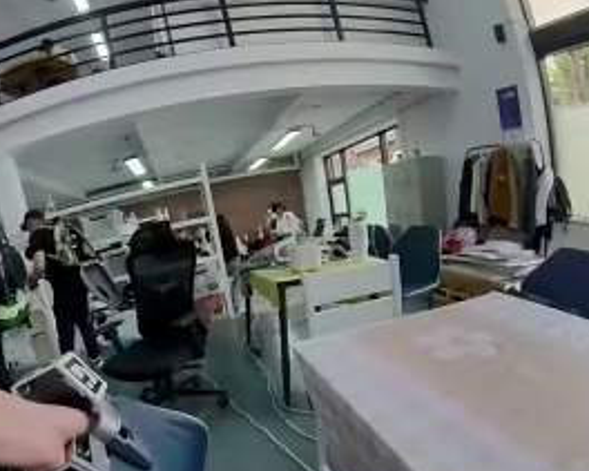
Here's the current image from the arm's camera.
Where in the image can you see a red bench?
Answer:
The camera can't see the red bench from here.
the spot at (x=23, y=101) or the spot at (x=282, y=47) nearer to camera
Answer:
the spot at (x=23, y=101)
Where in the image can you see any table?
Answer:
(x=505, y=420)
